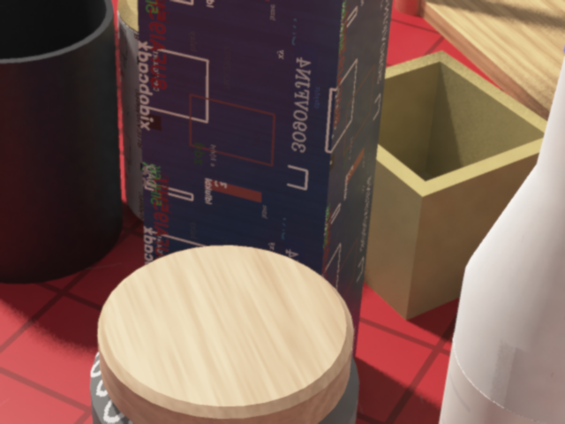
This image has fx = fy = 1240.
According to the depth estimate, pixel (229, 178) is 41.9 centimeters from the camera.
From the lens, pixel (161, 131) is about 41.8 centimeters away.
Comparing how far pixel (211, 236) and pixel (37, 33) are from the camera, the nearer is pixel (211, 236).
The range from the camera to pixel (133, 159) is 57.5 centimeters.
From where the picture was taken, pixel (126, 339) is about 30.8 centimeters away.
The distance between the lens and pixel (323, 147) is 39.8 centimeters.
